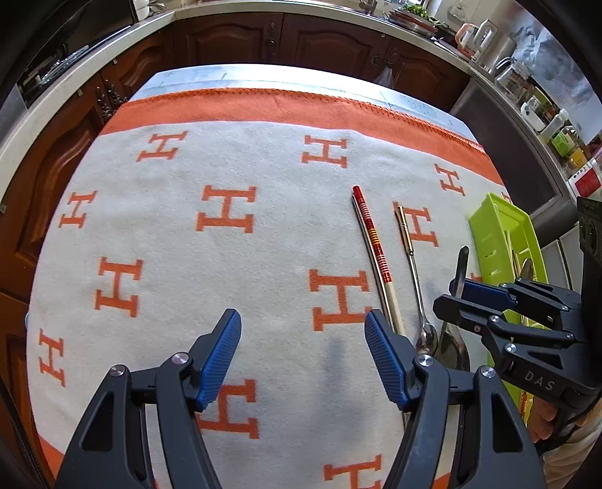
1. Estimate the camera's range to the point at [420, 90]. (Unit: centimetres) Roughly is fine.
That's 66cm.
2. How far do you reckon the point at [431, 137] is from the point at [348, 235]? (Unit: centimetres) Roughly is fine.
Best guess: 25cm.
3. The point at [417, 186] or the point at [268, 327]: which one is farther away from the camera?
The point at [417, 186] is farther.
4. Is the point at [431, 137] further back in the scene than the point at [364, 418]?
Yes
